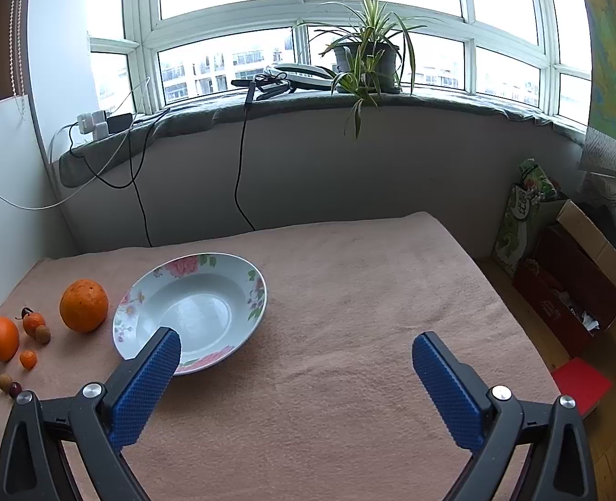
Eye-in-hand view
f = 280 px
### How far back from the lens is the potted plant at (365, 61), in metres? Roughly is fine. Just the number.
0.38

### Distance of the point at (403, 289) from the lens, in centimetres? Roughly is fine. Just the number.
31

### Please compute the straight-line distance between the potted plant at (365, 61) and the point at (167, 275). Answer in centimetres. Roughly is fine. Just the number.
44

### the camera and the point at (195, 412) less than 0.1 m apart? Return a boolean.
false

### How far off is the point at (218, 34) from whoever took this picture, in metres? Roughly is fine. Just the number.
0.90

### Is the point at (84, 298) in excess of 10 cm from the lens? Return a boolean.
true

